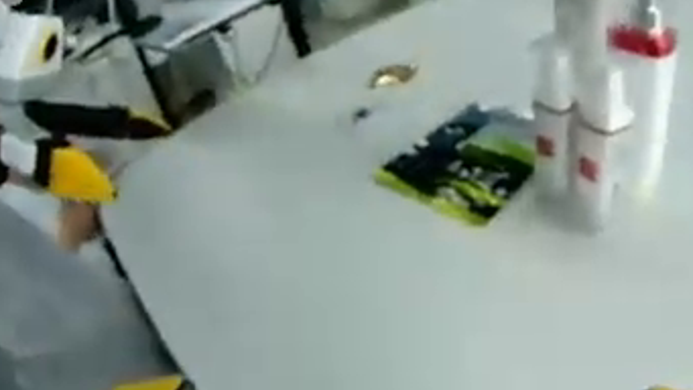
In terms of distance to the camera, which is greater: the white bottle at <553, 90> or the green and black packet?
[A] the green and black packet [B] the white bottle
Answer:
[A]
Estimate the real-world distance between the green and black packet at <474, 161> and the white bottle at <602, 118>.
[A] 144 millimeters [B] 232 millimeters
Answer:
[A]
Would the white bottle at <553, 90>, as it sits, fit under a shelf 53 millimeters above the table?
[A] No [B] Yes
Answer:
[A]
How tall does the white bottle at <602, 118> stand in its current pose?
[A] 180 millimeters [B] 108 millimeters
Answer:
[B]
